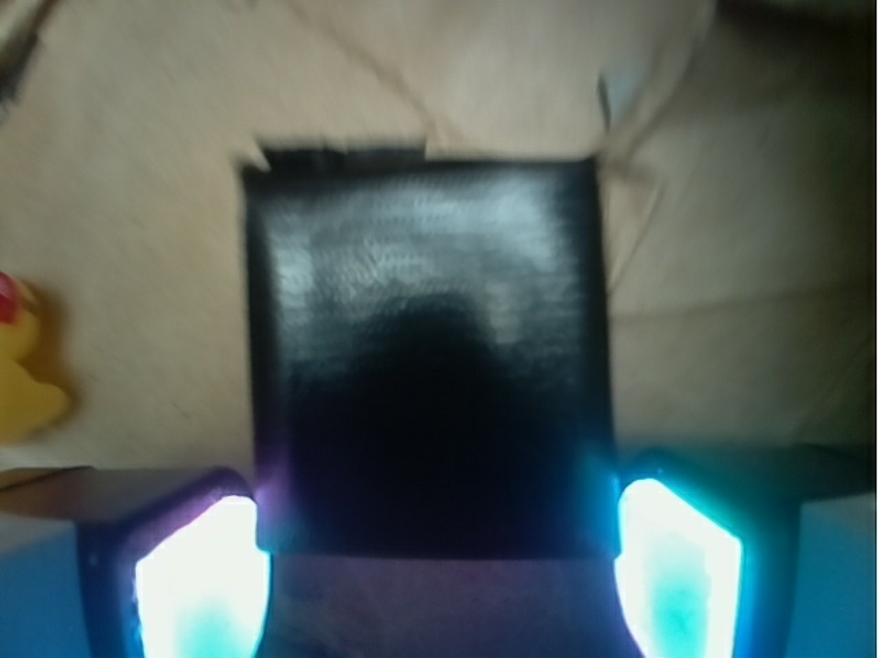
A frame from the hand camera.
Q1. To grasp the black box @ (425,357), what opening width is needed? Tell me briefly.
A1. Roughly 6.1cm.

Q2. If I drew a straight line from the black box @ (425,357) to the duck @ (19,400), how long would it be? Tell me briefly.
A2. I'd say 7.3cm.

